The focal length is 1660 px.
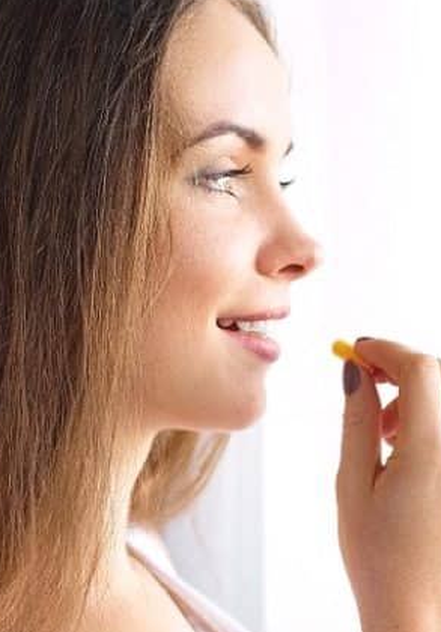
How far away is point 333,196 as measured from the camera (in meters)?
1.36

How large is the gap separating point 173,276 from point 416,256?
0.42 meters

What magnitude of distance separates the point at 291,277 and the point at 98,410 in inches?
5.8

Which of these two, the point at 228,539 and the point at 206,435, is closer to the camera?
the point at 206,435

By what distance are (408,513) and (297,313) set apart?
50cm

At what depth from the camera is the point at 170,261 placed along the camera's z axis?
2.93ft

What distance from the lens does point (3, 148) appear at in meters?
0.86

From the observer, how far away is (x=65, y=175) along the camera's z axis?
0.86m

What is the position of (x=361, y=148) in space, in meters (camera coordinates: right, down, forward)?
(0.11, -0.14, 1.33)

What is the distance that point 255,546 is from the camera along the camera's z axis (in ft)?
5.01

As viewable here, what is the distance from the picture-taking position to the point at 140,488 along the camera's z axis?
121 cm

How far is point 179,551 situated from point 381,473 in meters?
0.70

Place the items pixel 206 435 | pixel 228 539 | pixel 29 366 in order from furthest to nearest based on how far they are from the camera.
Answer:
pixel 228 539
pixel 206 435
pixel 29 366

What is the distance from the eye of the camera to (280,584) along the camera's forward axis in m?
1.45

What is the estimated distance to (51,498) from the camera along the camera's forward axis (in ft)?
2.81

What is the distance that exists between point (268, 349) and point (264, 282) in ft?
0.13

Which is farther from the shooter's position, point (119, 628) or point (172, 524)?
point (172, 524)

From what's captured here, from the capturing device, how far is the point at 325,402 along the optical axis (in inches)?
55.0

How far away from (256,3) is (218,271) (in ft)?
0.65

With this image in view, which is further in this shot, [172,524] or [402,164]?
[172,524]

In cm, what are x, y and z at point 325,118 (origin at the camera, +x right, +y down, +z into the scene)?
(9, -16, 137)

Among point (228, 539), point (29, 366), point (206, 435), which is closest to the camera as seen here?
point (29, 366)

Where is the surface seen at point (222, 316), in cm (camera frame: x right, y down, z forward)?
(0, 0, 92)
